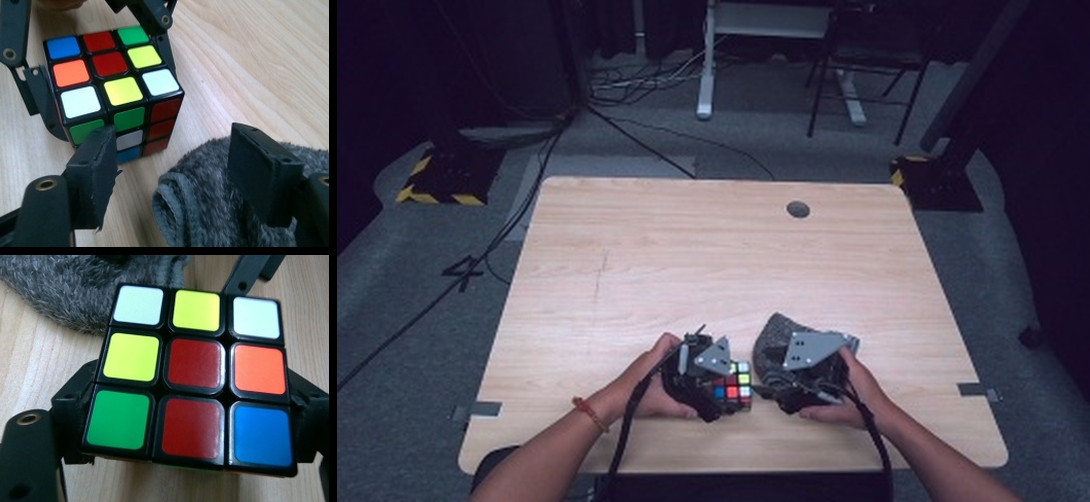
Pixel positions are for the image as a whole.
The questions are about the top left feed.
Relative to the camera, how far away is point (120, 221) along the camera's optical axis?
4.97 inches

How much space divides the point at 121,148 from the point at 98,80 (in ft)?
0.14

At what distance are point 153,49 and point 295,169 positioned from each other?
87 millimetres

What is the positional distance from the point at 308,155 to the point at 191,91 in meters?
0.09

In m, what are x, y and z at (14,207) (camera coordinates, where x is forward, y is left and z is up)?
(0.120, 0.084, -0.047)

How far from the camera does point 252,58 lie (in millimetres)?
217

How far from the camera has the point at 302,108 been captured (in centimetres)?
19.4

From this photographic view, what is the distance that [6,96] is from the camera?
153 millimetres

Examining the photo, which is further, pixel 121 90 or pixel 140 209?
pixel 140 209

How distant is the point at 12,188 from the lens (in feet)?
0.41

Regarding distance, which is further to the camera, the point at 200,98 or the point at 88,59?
the point at 200,98

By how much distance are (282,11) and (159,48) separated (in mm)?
217

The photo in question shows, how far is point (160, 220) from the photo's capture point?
0.12 meters

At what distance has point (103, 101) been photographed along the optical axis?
0.325 ft

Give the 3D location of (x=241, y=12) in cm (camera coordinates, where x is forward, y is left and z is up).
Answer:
(25.3, -8.6, 12.4)

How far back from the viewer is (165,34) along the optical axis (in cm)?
12.7

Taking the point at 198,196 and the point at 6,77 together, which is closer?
the point at 198,196
